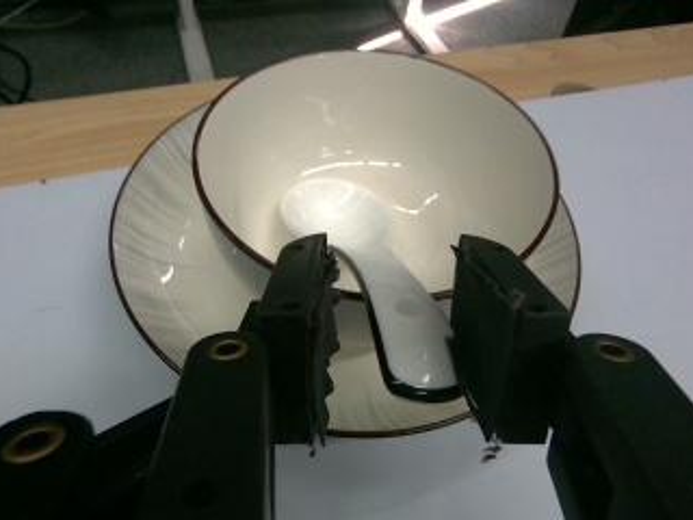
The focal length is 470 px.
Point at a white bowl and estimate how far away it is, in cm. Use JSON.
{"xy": [377, 120], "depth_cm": 19.0}
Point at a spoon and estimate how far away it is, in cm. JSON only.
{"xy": [328, 206], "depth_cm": 18.1}
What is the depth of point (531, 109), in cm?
29.4
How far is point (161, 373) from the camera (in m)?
0.172
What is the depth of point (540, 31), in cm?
170.2
